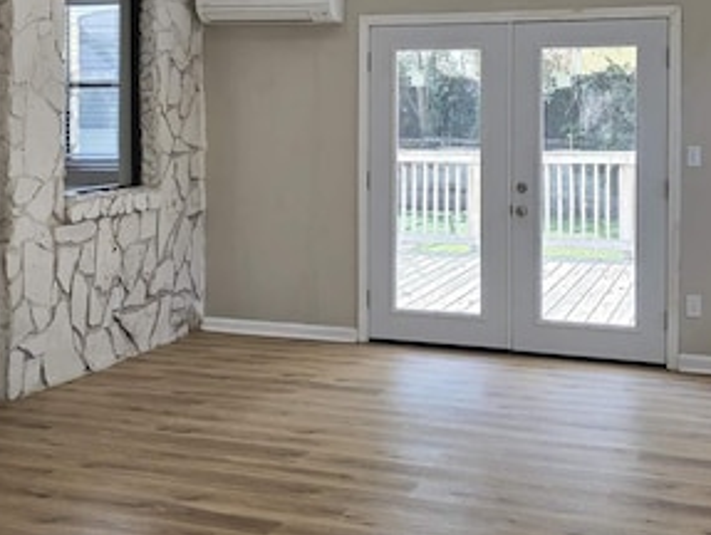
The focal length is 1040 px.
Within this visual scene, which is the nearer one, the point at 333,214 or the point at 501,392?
the point at 501,392

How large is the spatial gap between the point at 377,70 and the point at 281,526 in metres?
3.48

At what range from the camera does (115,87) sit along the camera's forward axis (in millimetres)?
6344

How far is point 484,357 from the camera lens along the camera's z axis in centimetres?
628

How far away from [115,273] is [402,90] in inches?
81.6

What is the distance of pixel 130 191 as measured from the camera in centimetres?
617

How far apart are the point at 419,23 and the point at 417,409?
8.09 feet

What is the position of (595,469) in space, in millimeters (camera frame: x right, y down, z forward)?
(972, 806, 4327)

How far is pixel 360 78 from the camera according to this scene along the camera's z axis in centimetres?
648

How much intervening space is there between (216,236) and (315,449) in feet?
8.97

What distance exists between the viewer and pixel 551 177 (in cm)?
611

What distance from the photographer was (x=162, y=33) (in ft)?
20.7

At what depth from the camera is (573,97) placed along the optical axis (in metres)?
6.02

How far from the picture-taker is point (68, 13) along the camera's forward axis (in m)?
5.85

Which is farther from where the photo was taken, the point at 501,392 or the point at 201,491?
the point at 501,392

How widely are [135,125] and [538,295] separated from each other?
8.82 ft

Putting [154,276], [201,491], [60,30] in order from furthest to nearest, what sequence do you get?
[154,276] > [60,30] > [201,491]

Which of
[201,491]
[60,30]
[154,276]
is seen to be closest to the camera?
[201,491]

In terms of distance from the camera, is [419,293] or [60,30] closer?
[60,30]

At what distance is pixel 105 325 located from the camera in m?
6.01

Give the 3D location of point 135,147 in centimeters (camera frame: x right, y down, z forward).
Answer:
(-138, -75, 644)

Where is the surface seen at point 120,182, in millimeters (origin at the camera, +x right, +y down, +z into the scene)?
(-1460, -535, 6413)

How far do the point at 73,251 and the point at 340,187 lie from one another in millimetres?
1790
